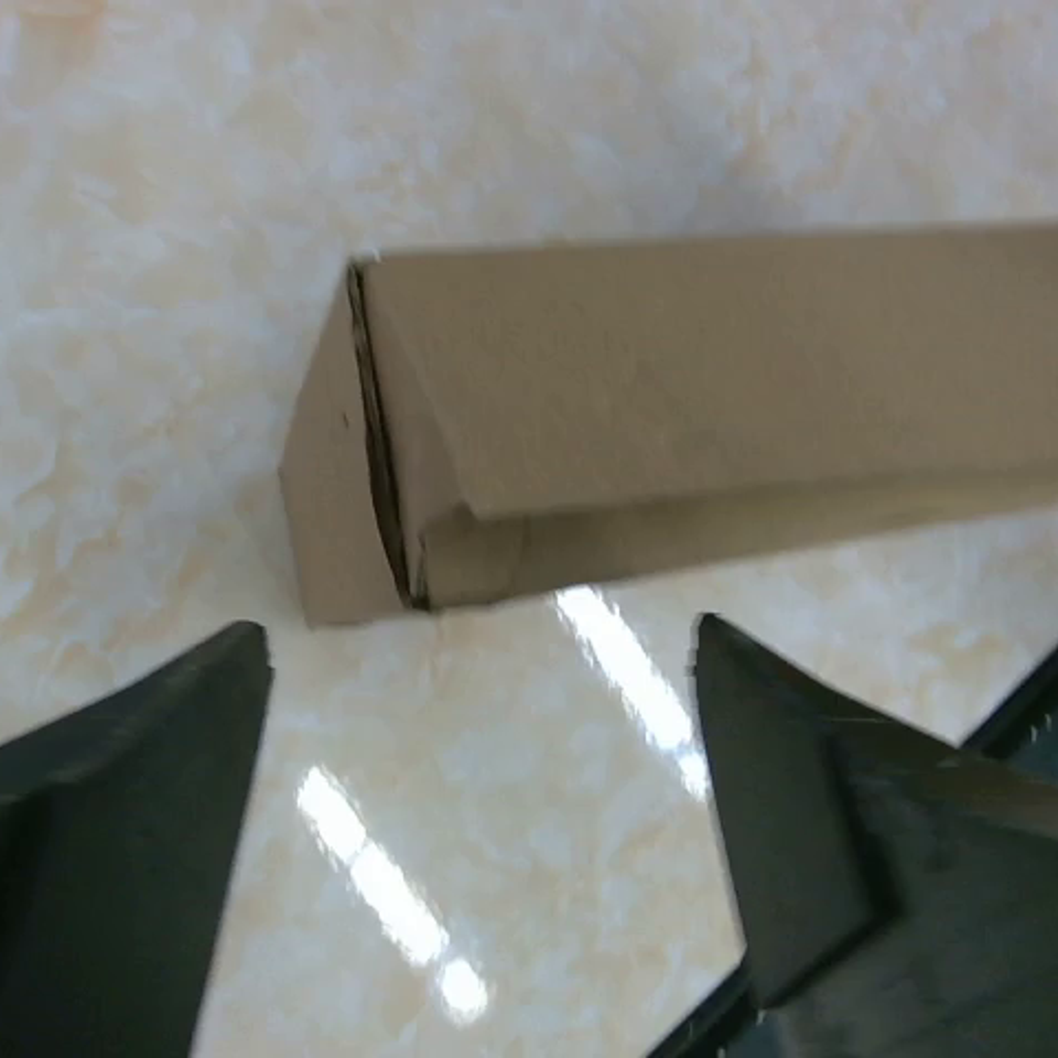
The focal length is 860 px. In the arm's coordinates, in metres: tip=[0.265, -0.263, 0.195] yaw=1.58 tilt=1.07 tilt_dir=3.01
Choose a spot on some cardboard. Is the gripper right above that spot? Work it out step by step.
Cardboard: pixel (527, 419)
Where the gripper would land: (362, 665)
Error right in the image ≈ 0.005 m
Error up in the image ≈ 0.036 m
Image right, in the arm's axes = (cos(yaw), sin(yaw)) = (cos(1.58), sin(1.58)) = (-0.009, 1.000)
Image up, in the arm's axes = (-sin(yaw), cos(yaw)) = (-1.000, -0.009)
Move = error right × image right + error up × image up = 0.005 × (-0.009, 1.000) + 0.036 × (-1.000, -0.009) = (-0.036, 0.005) m
Goal = tip + move = (0.265, -0.263) + (-0.036, 0.005) = (0.229, -0.258) m
Length of the move = √((-0.036)² + 0.005²) = 0.036 m
Lined up (within 0.02 m)? 0.036 ≥ 0.02, so no
